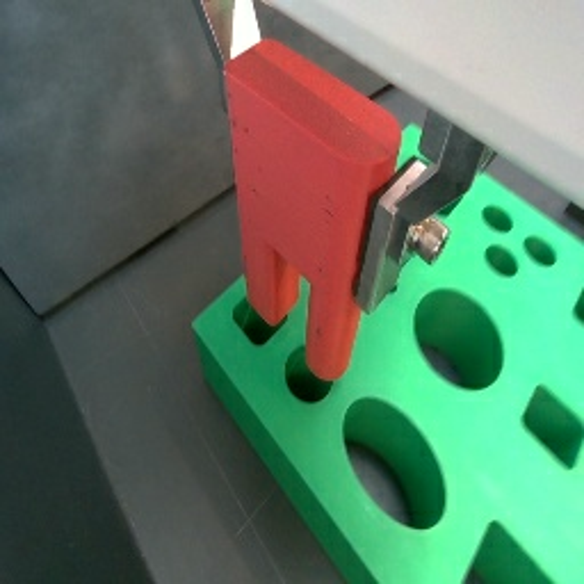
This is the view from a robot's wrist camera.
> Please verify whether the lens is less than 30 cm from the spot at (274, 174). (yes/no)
yes
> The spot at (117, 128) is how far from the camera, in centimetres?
27.3 cm
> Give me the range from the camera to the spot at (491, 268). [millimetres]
257 mm
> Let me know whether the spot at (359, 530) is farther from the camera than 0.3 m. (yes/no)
no
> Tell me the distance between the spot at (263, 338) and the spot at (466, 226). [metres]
0.155 m
